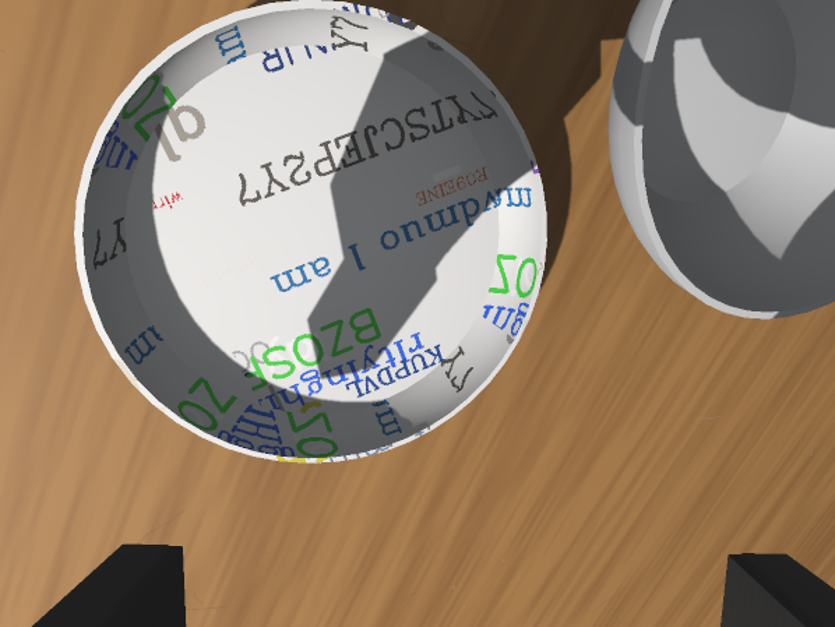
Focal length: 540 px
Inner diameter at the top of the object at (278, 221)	10.8 centimetres
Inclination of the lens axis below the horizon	64 degrees
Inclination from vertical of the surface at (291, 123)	90 degrees
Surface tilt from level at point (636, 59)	80 degrees
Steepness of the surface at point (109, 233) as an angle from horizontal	67 degrees
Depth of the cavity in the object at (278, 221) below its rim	1.6 centimetres
